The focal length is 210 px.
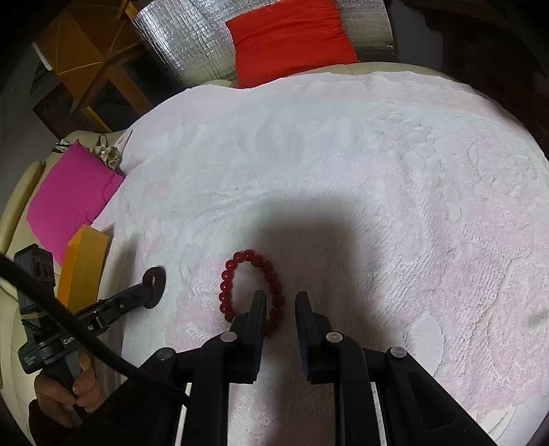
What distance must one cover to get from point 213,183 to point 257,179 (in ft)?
0.226

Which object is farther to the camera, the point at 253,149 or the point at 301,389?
the point at 253,149

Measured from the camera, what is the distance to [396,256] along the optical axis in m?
0.137

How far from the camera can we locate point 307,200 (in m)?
0.185

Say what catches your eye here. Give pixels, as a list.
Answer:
- orange box (82,263)
- magenta cushion (69,202)
- red cushion (291,37)
- red bead bracelet (252,286)

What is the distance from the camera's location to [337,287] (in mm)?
142

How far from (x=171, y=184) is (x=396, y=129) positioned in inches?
13.34

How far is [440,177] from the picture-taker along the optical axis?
149mm

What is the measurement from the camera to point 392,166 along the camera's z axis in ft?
0.564

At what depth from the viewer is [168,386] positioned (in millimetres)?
49

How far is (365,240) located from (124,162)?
31.22 inches

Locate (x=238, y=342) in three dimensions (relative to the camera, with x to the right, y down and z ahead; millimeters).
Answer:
(-15, 39, 74)

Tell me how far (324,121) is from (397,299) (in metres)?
0.225

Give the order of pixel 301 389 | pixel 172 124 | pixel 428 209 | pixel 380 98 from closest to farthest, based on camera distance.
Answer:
pixel 301 389 < pixel 428 209 < pixel 380 98 < pixel 172 124

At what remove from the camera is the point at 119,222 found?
1.140 ft

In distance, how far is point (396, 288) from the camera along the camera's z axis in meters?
0.127

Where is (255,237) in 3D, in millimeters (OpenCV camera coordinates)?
(-20, -4, 187)
